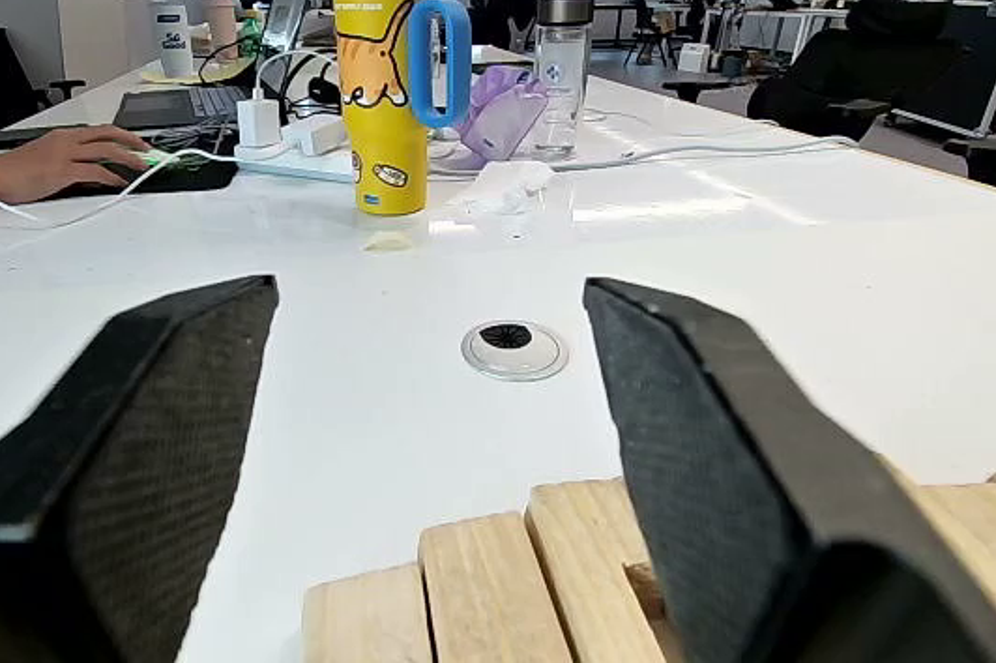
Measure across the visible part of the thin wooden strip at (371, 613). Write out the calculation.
True size ~ 3.8 cm
Edges: (304, 613), (425, 613)
Size in pixels = 425 - 304 = 121 px
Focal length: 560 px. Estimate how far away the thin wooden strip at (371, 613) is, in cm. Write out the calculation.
Distance from the camera = focal length * true size / size in pixels = 560 * 3.8 / 121 = 17.6 cm
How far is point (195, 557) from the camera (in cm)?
7.1
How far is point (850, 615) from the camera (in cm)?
4.6
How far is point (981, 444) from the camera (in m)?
0.247
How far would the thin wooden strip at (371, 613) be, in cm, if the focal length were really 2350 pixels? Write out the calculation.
Distance from the camera = focal length * true size / size in pixels = 2350 * 3.8 / 121 = 73.8 cm
